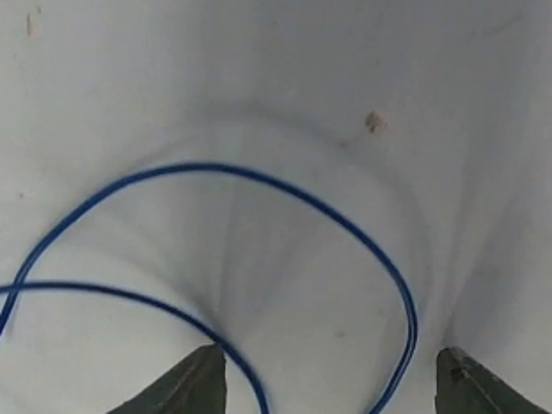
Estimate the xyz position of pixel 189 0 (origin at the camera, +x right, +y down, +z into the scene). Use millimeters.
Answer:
(-15, -36, 128)

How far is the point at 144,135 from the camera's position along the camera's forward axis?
0.456 ft

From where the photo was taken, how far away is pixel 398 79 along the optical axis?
125 mm

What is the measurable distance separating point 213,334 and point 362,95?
6.3cm

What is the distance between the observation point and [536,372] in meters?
0.14

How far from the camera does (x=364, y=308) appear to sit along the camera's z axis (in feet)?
0.47

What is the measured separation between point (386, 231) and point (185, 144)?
0.04 m

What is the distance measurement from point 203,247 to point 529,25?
0.07m

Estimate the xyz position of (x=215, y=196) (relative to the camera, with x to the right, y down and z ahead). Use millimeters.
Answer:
(-12, -2, 141)

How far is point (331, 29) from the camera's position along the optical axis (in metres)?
0.12

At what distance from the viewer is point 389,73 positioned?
0.12 meters

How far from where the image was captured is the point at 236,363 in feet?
0.52

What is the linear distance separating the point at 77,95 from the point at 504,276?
0.297 ft

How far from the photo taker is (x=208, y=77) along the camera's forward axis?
13.2cm

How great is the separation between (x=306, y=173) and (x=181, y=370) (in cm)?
4.4

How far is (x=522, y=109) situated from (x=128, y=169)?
7.6 centimetres

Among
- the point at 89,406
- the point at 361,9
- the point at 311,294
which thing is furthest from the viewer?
the point at 89,406

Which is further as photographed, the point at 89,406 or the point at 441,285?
the point at 89,406

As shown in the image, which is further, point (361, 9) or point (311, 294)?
point (311, 294)

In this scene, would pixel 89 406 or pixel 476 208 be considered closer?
pixel 476 208

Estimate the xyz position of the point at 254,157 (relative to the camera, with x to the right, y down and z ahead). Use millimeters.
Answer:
(-4, -9, 136)

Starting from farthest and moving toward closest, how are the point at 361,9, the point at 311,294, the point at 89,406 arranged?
the point at 89,406
the point at 311,294
the point at 361,9

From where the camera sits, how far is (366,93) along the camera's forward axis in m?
0.13
